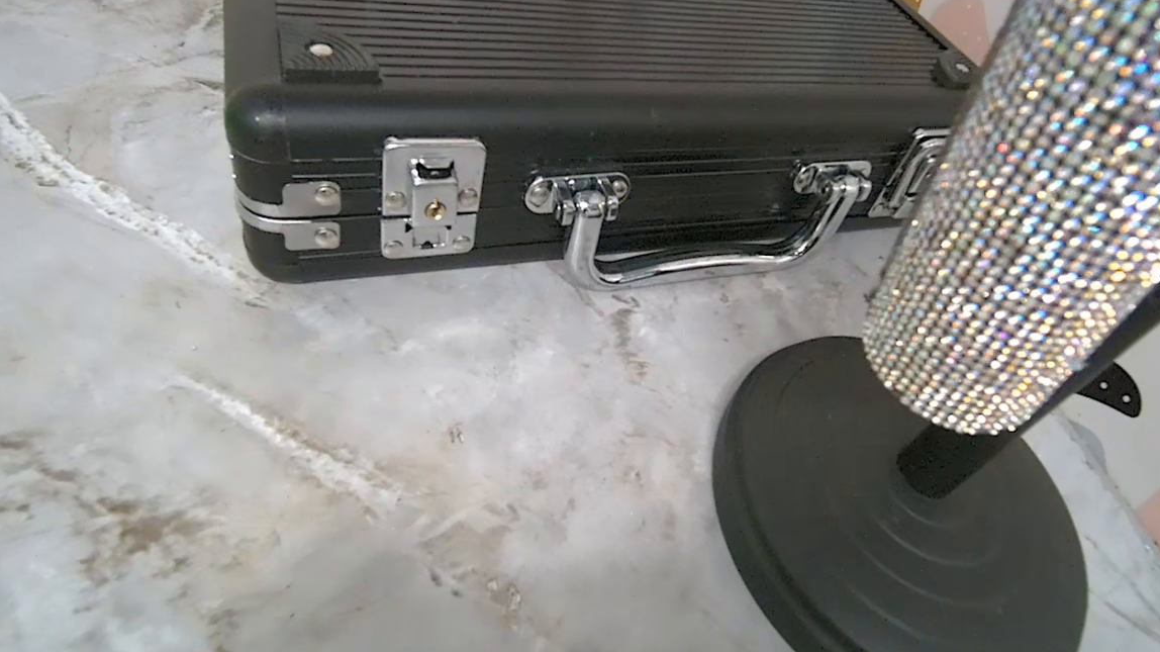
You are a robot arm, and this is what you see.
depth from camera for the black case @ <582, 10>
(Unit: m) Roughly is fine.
around 0.24 metres
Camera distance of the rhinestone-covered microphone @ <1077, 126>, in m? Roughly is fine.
around 0.10 metres
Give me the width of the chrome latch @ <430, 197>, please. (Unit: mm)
around 28 millimetres
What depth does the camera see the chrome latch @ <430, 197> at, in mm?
around 195 millimetres
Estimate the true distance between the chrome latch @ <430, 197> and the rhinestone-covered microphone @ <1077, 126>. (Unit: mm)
around 154 millimetres
